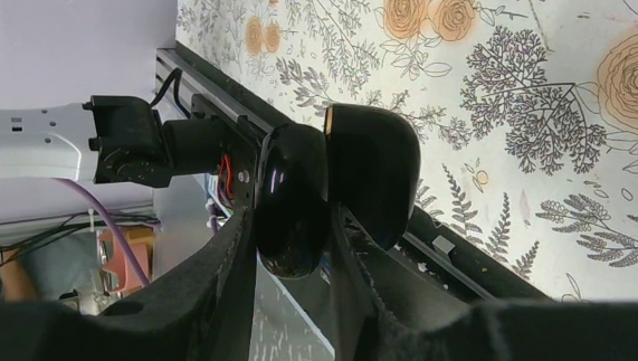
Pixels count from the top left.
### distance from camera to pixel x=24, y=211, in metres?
I'd say 0.774 metres.

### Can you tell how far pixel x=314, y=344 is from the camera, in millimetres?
Around 426 millimetres.

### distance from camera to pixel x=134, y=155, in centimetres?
I'd say 46.0 centimetres.

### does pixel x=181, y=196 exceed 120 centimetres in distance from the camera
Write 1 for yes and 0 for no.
0

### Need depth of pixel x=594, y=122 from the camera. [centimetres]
Looks like 21.2 centimetres.

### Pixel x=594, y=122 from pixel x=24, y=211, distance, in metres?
Roughly 0.830 metres.

